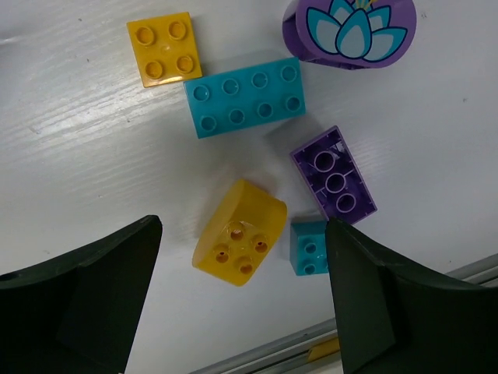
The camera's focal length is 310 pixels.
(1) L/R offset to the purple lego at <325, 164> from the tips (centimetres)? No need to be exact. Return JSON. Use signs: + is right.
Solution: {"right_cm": 5}
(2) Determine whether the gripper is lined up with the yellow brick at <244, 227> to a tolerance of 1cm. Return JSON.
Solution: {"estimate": false}
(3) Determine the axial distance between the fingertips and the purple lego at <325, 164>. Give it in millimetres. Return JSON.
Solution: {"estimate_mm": 48}
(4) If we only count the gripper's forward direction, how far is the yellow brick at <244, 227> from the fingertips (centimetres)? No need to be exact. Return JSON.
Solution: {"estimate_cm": 1}
